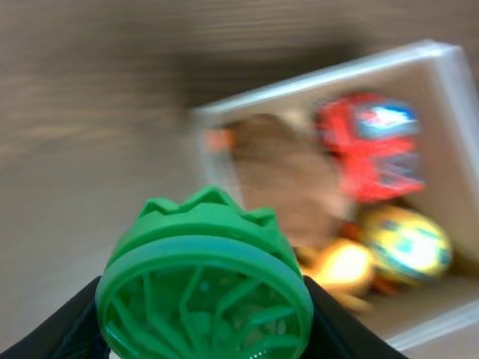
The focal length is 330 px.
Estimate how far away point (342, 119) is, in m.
0.260
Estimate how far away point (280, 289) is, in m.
0.070
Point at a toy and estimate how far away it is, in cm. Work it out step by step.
Location: (366, 123)
Edges: (358, 93), (387, 199)
Size in pixels = sqrt((387 - 358)^2 + (199 - 93)^2) = 110 px
Actual size ≈ 9.0 cm
Distance from the camera = focal length * actual size / size in pixels = 330 * 9.0 / 110 = 27.0 cm
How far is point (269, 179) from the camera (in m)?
0.244
